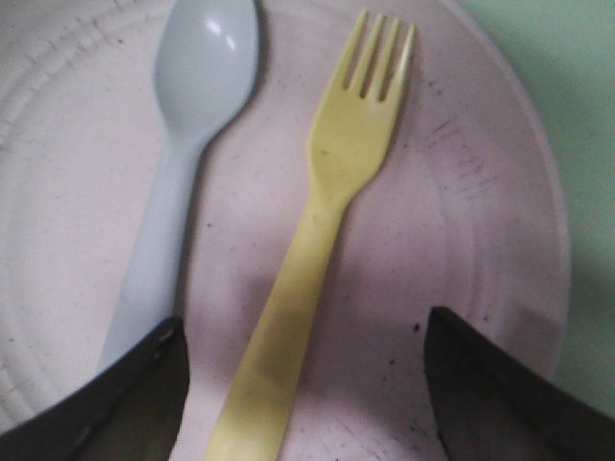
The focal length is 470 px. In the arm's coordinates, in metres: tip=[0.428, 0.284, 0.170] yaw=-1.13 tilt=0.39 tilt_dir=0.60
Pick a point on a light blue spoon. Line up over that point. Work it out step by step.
Light blue spoon: at (208, 52)
Where the gripper would land: (323, 317)
Gap right in the image ~ -0.034 m
Gap up in the image ~ 0.086 m
Image right, in the arm's axes = (cos(yaw), sin(yaw)) = (cos(-1.13), sin(-1.13)) = (0.427, -0.904)
Image up, in the arm's axes = (-sin(yaw), cos(yaw)) = (0.904, 0.427)
Move = gap right * image right + gap up * image up = -0.034 * (0.427, -0.904) + 0.086 * (0.904, 0.427) = (0.063, 0.067) m
Goal = tip + move = (0.428, 0.284) + (0.063, 0.067) = (0.491, 0.351) m
Length of the move = sqrt(0.063**2 + 0.067**2) = 0.092 m
Lined up already (within 0.02 m)? 0.092 >= 0.02, so no
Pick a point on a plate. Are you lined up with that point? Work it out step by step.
Plate: at (457, 226)
Where the gripper would land: (323, 317)
Gap right in the image ~ 0.046 m
Gap up in the image ~ 0.029 m
Image right, in the arm's axes = (cos(yaw), sin(yaw)) = (cos(-1.13), sin(-1.13)) = (0.427, -0.904)
Image up, in the arm's axes = (-sin(yaw), cos(yaw)) = (0.904, 0.427)
Move = gap right * image right + gap up * image up = 0.046 * (0.427, -0.904) + 0.029 * (0.904, 0.427) = (0.046, -0.029) m
Goal = tip + move = (0.428, 0.284) + (0.046, -0.029) = (0.474, 0.255) m
Length of the move = sqrt(0.046**2 + (-0.029)**2) = 0.054 m
Lined up (within 0.02 m)? 0.054 >= 0.02, so no
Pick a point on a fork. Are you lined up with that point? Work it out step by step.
Fork: at (356, 120)
Where the gripper would land: (323, 317)
Gap right in the image ~ 0.012 m
Gap up in the image ~ 0.064 m
Image right, in the arm's axes = (cos(yaw), sin(yaw)) = (cos(-1.13), sin(-1.13)) = (0.427, -0.904)
Image up, in the arm's axes = (-sin(yaw), cos(yaw)) = (0.904, 0.427)
Move = gap right * image right + gap up * image up = 0.012 * (0.427, -0.904) + 0.064 * (0.904, 0.427) = (0.063, 0.016) m
Goal = tip + move = (0.428, 0.284) + (0.063, 0.016) = (0.491, 0.300) m
Length of the move = sqrt(0.063**2 + 0.016**2) = 0.065 m
Lined up (within 0.02 m)? 0.065 >= 0.02, so no
